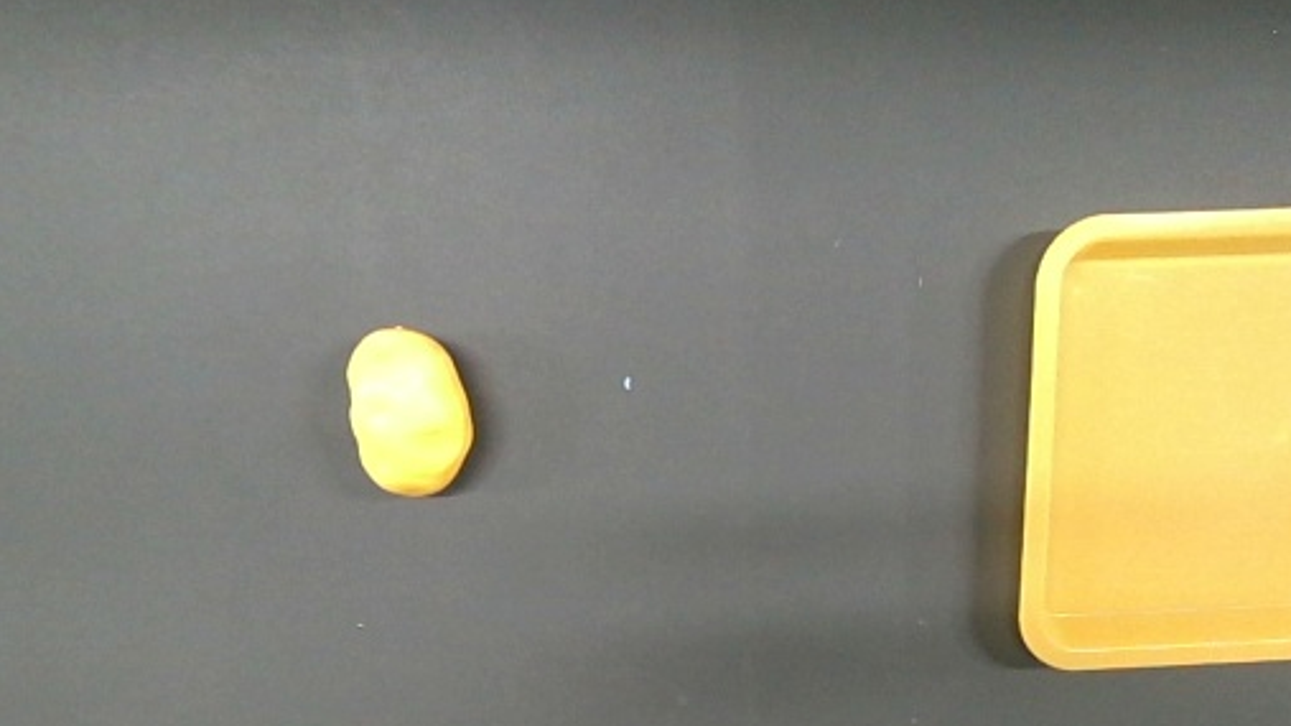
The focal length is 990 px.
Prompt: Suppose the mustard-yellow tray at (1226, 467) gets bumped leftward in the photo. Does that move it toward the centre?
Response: yes

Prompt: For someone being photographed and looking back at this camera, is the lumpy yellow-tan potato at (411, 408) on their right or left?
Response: right

